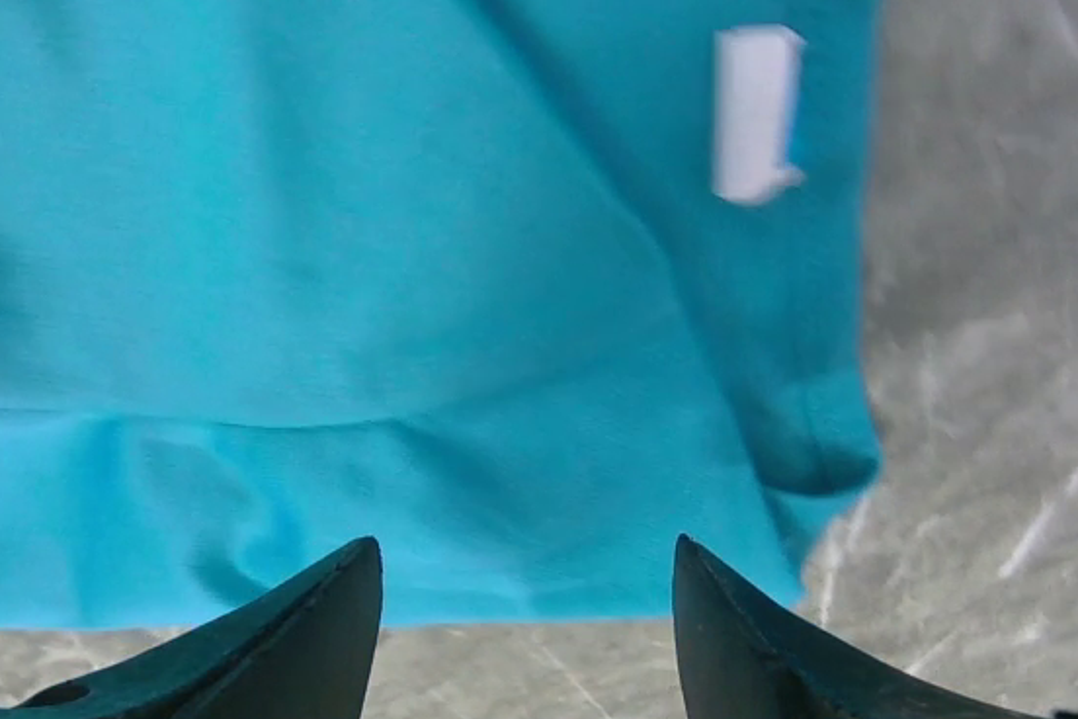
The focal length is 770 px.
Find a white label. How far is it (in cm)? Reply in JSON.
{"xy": [758, 57], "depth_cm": 13.0}
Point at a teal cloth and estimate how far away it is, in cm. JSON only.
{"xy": [293, 276], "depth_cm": 15.8}
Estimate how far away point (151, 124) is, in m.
0.144
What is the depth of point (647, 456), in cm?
17.7
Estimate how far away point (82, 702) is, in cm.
7.2
